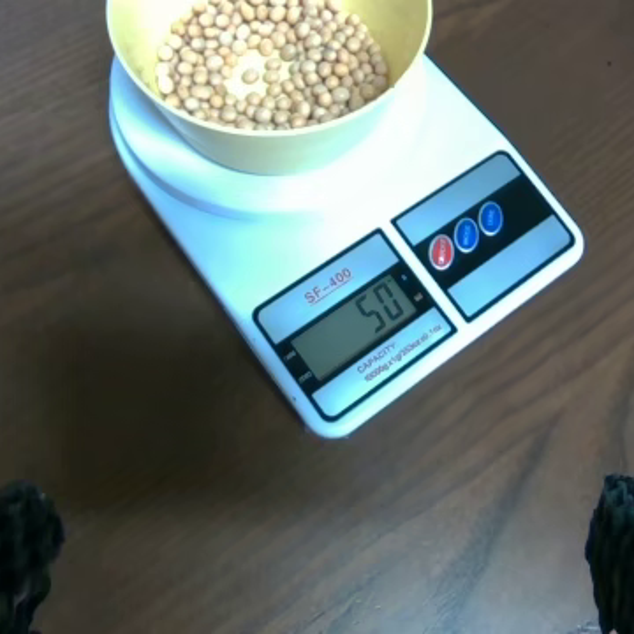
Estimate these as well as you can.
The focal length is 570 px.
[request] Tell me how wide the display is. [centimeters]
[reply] Approximately 2.0 centimeters.
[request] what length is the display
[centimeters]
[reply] Probably 5.1 centimeters.
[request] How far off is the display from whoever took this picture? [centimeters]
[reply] Around 23.9 centimeters.
